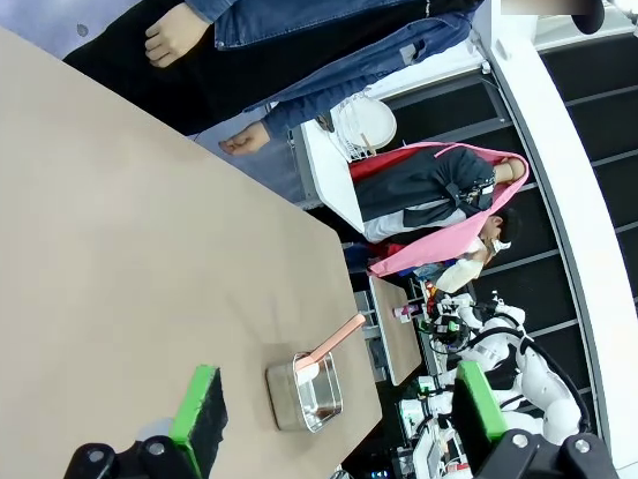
[INFO] depth excess of point <578, 200> over point <443, 157> (meters): 2.10
[INFO] point <53, 27> distance to camera (meters): 1.33
[INFO] sensor-to-point <154, 471> distance (meters): 0.09
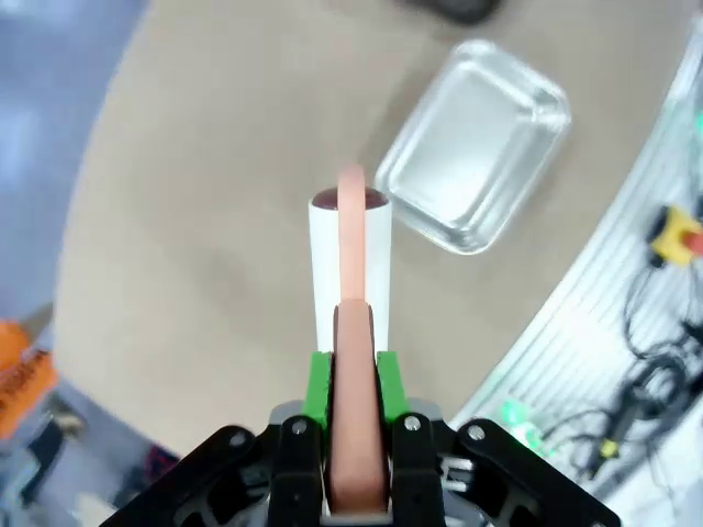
[INFO] depth excess of point <36, 373> over point <371, 184> (meters): 0.70
[INFO] the roller @ <327, 253> distance to camera (meters): 0.19
[INFO] sensor-to-point <454, 190> distance (meters): 0.41
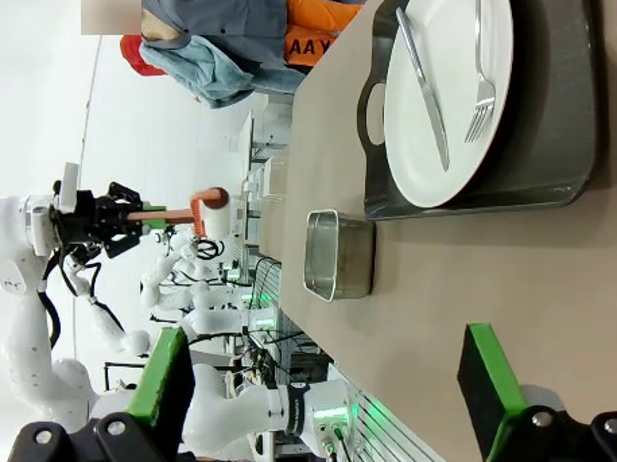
[INFO] the plate @ <450, 77> distance to camera (meters): 0.45
[INFO] sensor-to-point <46, 39> distance (meters): 3.98
